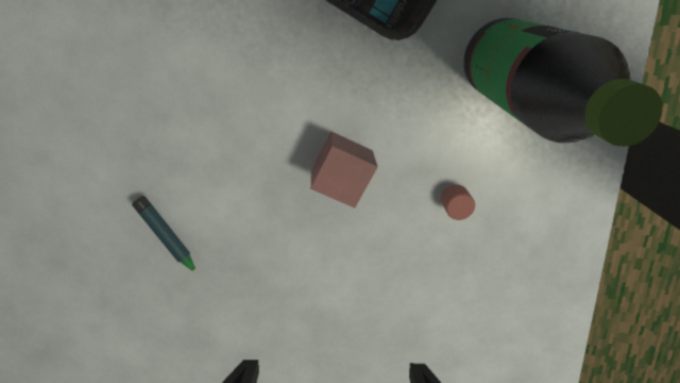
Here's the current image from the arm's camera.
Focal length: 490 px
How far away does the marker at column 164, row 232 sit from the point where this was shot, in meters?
The depth is 0.424 m.
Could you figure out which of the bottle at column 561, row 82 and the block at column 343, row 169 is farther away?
That would be the block.
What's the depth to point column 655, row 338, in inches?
Estimated at 60.2 in.
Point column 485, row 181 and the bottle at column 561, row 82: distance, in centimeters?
Around 18.3 cm.
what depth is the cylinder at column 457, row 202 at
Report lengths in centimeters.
The depth is 41.3 cm.
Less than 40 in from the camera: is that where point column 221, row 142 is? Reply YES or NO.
YES
